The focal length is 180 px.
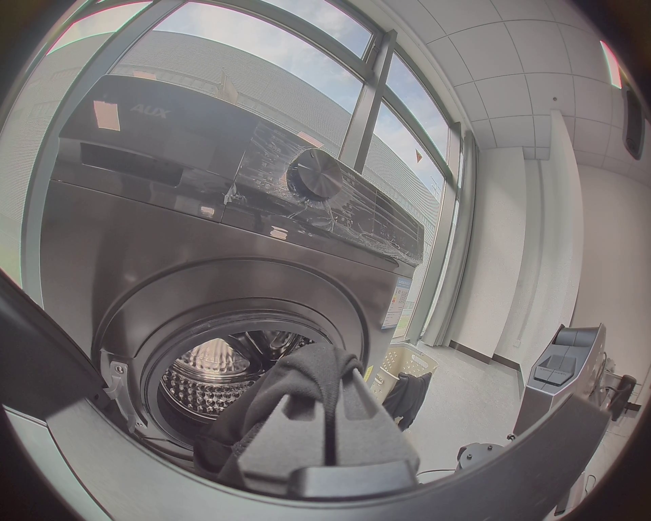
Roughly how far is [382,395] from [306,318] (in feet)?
1.99

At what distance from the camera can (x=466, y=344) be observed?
164.1 centimetres

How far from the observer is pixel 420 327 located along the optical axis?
1.74 metres

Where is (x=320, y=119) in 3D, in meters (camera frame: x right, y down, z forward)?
(-0.029, -0.830, 0.877)

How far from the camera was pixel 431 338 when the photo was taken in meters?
1.75

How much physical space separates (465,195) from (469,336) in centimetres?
174.1

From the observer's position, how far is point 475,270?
1.73 m

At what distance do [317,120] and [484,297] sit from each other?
2404mm

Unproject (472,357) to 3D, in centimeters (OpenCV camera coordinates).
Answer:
(178.9, 119.5, 157.3)

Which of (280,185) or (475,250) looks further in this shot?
(475,250)

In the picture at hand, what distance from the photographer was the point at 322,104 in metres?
0.86

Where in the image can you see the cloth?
(305, 379)

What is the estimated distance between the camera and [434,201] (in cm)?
167.7

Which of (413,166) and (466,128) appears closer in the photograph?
(413,166)

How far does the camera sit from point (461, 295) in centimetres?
180.7

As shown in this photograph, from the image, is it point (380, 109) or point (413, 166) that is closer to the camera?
point (380, 109)

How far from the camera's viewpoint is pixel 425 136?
1.32 metres

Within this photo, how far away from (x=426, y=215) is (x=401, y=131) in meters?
0.83
